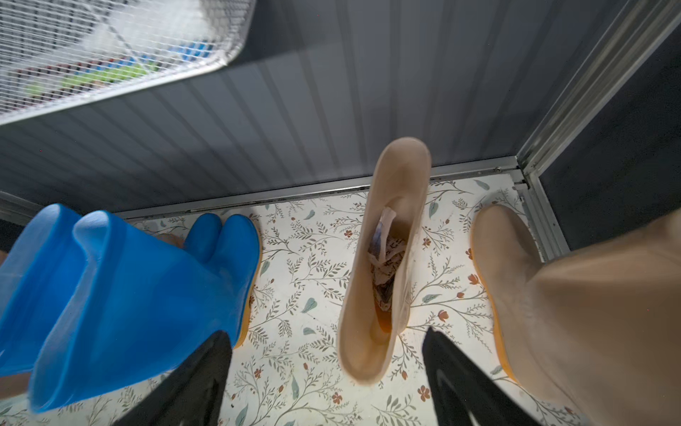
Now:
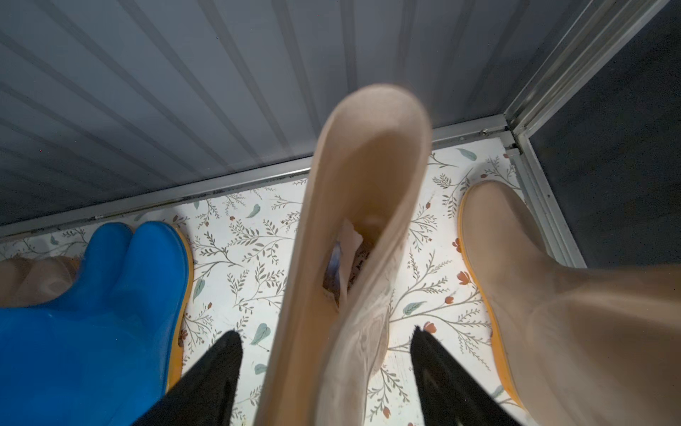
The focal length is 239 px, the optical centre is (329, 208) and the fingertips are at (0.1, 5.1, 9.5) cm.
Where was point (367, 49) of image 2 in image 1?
[407, 100]
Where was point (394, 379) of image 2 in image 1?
[412, 350]
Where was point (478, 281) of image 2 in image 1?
[485, 283]
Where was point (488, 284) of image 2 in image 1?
[492, 284]
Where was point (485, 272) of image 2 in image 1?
[490, 275]
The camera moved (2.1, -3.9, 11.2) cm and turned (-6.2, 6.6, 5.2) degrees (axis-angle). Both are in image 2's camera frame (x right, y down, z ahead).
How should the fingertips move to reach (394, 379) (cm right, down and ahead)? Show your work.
Same point in image 1: (412, 350)
Lens distortion: small
With the camera's turn undone = (412, 350) rotated by (6.2, -6.6, -5.2) degrees = (389, 307)
Parallax in y = 307 - 379 = -72 px
Pixels from centre = 307 - 208 = 99 px
Depth = (focal length * move down - pixels from centre * move ahead) / parallax = (239 * (-3.9) - 99 * 11.2) / (-72) = (-932.1 - 1108.8) / (-72) = -2040.9 / (-72) = 28.3 cm
Right of the camera ≈ 7.7 cm
Down from the camera ≈ 18.8 cm
From the fingertips = (right, down, depth) - fingertips = (7.7, 18.8, 28.3) - (0.1, 5.1, 9.5) = (7.6, 13.7, 18.8) cm
Would closing now pinch that exact spot? no
